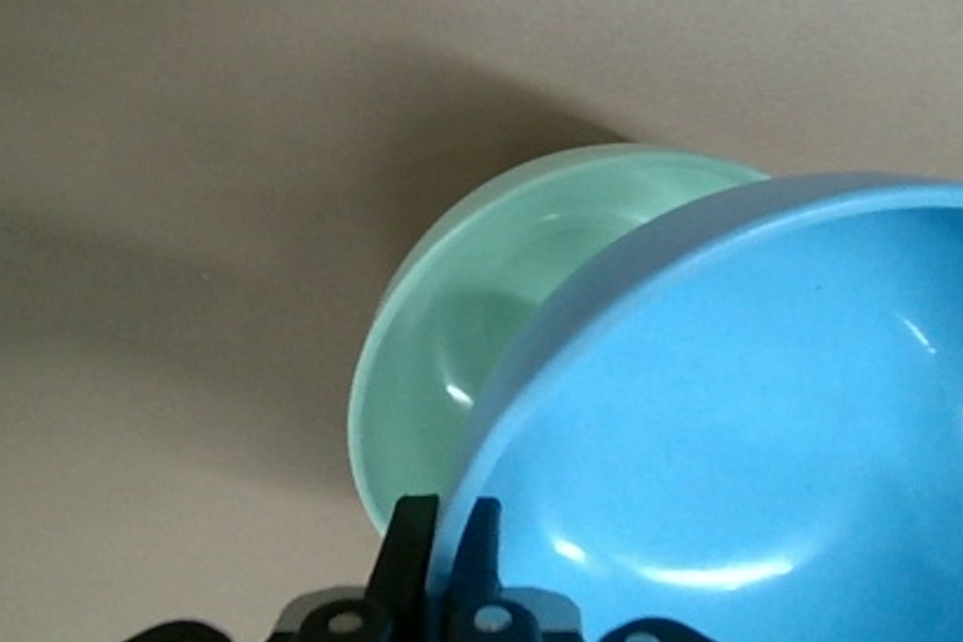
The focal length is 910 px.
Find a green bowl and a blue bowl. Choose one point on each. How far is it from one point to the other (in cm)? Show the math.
Green bowl: at (475, 313), depth ≈ 23.7 cm
Blue bowl: at (872, 455), depth ≈ 16.6 cm
Offset across the image ≈ 7.7 cm
Depth offset = 23.7 - 16.6 = 7.1 cm
Straight-line distance = √(offset across the image² + depth offset²) = √(7.7² + 7.1²) = 10.5 cm
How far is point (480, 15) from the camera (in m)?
0.239
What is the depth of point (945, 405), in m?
0.159
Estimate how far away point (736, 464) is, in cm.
17.7
